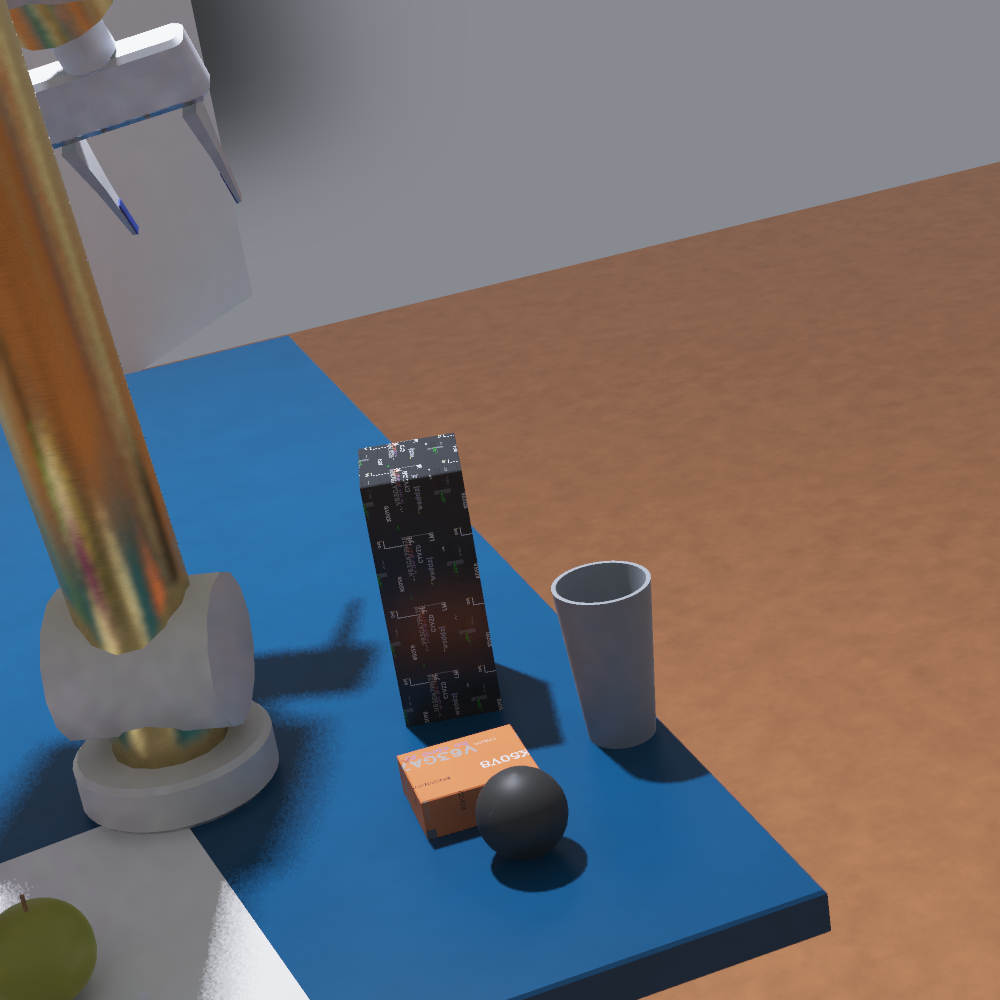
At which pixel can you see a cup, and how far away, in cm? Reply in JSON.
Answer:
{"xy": [610, 648], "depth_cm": 118.9}

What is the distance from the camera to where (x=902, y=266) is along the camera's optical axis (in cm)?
539.6

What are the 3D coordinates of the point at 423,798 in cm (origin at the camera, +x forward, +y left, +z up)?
(115.0, 4.8, -18.7)

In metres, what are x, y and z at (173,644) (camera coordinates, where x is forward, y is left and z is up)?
(1.182, 0.210, -0.093)

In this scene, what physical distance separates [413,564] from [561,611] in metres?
0.118

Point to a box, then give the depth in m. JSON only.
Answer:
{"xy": [457, 777], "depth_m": 1.167}

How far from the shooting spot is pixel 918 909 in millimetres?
2547

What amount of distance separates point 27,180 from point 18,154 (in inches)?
0.62

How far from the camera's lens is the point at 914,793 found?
2.816 metres

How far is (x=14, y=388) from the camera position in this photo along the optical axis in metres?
1.083

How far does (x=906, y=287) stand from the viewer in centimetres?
520.1

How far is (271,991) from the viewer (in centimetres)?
103.5

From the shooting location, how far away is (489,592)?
1.486 metres

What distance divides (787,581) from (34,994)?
8.776 ft

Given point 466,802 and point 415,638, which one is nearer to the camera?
point 466,802

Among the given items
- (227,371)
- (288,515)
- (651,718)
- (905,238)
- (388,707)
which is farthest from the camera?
(905,238)

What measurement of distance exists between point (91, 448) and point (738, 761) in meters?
2.029

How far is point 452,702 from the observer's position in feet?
4.243

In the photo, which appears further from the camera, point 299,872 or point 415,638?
point 415,638
